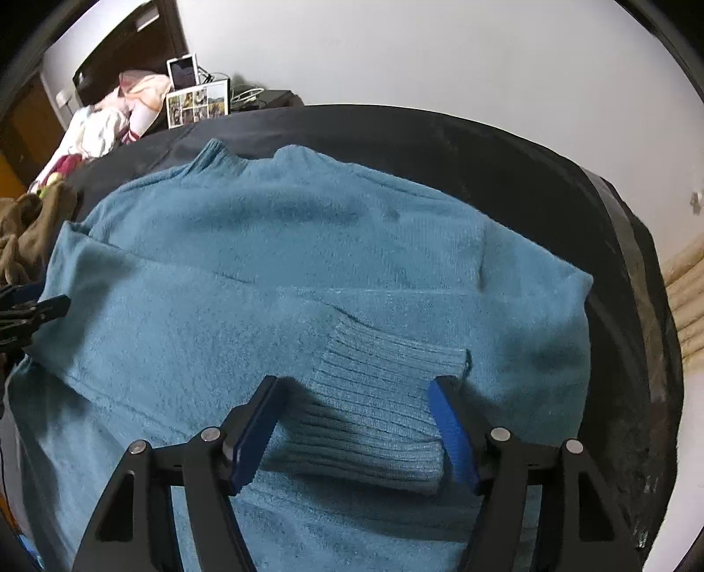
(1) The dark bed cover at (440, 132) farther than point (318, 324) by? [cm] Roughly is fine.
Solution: Around 9 cm
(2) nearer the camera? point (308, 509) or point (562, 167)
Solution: Point (308, 509)
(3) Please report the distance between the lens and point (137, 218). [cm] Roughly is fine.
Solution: Around 16 cm
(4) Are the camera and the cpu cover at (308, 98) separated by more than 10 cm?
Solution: I don't see the cpu cover anywhere in the frame.
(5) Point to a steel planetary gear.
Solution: No steel planetary gear in view, so I can't say.
